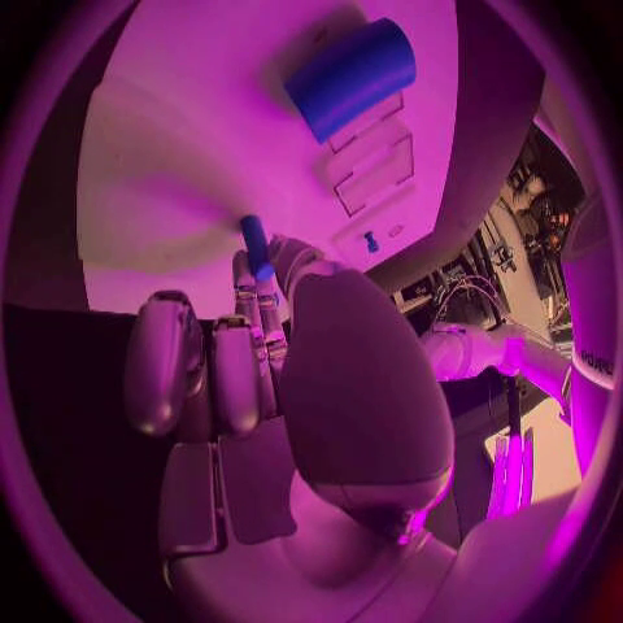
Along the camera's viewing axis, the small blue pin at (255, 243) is 11.9cm out.
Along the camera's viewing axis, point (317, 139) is 7.0cm out.
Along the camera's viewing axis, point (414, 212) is 20.0cm out.
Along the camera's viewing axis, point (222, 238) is 14.0cm out.
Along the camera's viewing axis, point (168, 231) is 10.5cm out.
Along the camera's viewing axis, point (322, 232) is 18.8cm out.
